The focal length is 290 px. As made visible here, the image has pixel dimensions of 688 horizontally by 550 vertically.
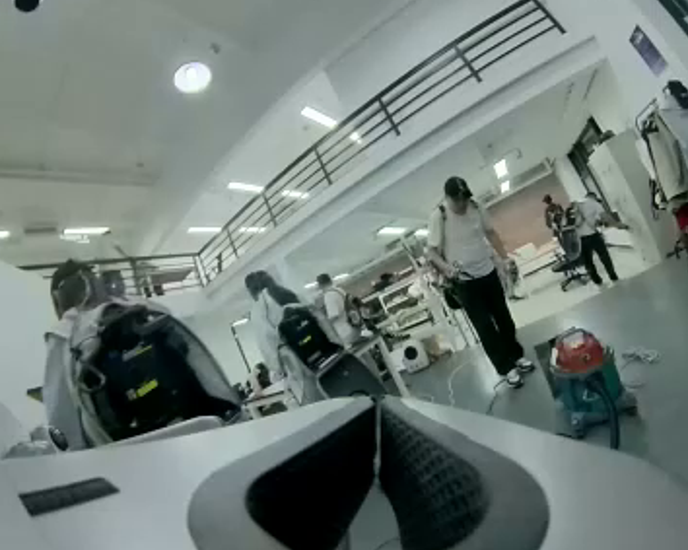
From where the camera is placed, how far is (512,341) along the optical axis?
2.276 meters

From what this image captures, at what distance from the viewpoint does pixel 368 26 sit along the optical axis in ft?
11.839

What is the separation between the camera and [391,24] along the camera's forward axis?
11.735 ft

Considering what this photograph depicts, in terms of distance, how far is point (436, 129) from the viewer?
324.6 centimetres

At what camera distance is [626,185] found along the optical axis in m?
2.539

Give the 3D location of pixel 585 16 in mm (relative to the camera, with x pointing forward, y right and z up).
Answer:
(1867, 2583, 2828)

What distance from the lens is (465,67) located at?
10.155 feet

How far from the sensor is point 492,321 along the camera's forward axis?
2.290m

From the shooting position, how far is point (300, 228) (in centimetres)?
467.1

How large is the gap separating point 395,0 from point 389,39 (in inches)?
25.26

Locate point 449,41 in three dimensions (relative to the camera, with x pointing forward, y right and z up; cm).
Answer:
(315.4, 138.5, 319.3)

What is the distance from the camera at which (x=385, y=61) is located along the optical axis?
3.726 meters

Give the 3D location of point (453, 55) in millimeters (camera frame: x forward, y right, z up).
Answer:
(3139, 1410, 2933)
